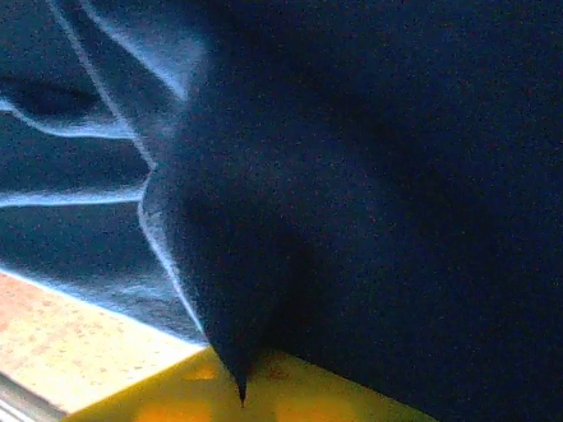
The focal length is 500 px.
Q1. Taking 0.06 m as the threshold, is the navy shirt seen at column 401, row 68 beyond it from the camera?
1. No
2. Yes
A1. 2

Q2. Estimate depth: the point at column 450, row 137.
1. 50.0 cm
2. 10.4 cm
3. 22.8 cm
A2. 2

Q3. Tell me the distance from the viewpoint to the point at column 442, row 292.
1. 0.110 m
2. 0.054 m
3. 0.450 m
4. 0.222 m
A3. 1

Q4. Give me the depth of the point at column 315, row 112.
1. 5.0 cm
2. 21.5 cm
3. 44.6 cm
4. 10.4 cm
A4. 4

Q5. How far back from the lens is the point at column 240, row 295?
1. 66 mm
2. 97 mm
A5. 2

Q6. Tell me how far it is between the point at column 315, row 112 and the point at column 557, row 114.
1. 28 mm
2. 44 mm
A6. 2

